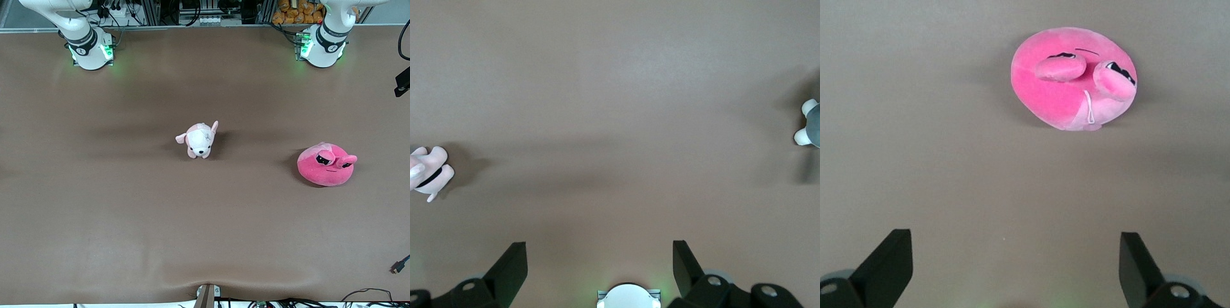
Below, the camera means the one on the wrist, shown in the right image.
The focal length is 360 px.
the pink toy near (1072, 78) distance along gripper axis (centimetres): 27
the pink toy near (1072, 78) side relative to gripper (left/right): right
